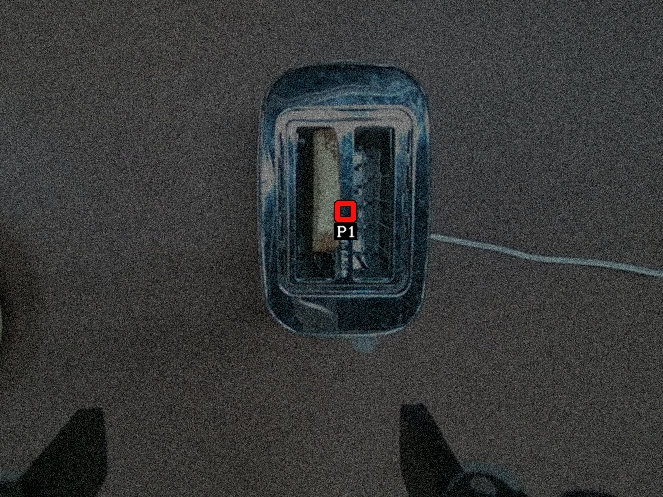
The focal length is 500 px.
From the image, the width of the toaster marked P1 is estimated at 0.155 m.
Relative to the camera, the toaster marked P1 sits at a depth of 0.449 m.
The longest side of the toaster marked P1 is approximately 0.245 m.
